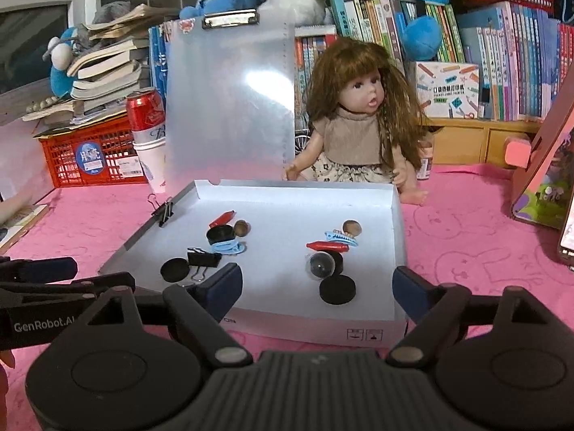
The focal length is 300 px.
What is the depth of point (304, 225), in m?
0.369
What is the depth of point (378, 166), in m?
0.451
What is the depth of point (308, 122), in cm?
47.2
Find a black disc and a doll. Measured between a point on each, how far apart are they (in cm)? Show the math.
Black disc: at (335, 289), depth ≈ 26.7 cm
Doll: at (365, 112), depth ≈ 40.7 cm
Gap across the image ≈ 20.7 cm
Depth gap = 40.7 - 26.7 = 14.0 cm
Straight-line distance = sqrt(gap across the image^2 + depth gap^2) = sqrt(20.7^2 + 14.0^2) = 25.0 cm
